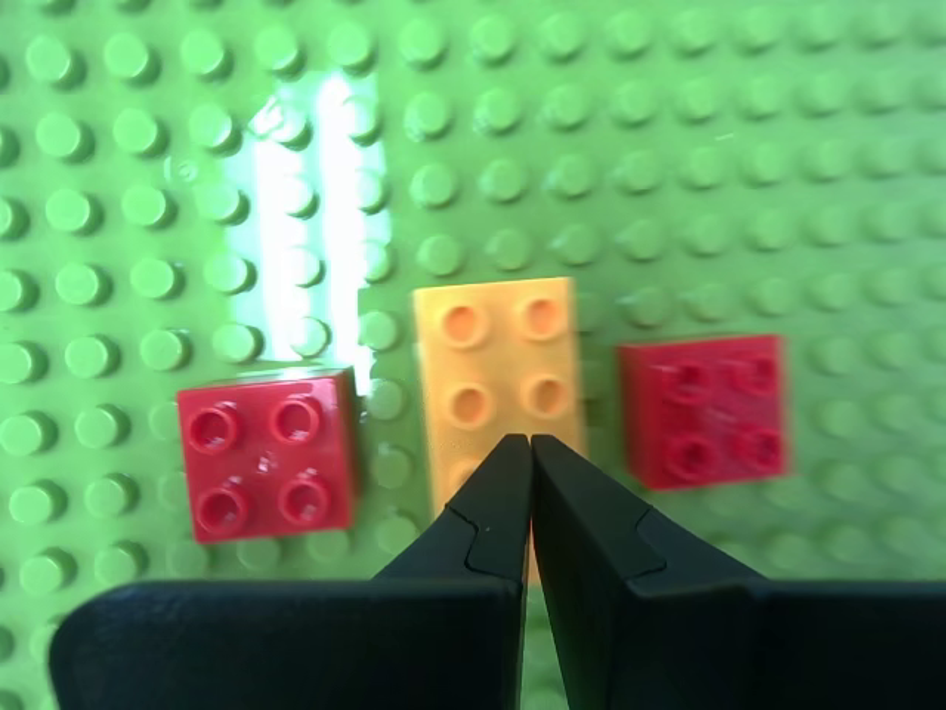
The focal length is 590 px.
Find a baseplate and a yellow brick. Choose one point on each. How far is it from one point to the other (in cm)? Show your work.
Baseplate: pixel (222, 166), depth ~ 13.2 cm
Yellow brick: pixel (497, 340), depth ~ 11.8 cm
Gap in the image plane ~ 7.4 cm
Depth gap = 13.2 - 11.8 = 1.4 cm
Distance = sqrt(gap in the image plane**2 + depth gap**2) = sqrt(7.4**2 + 1.4**2) = 7.5 cm
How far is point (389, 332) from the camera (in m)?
0.14
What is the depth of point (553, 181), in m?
0.14
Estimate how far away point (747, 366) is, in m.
0.12
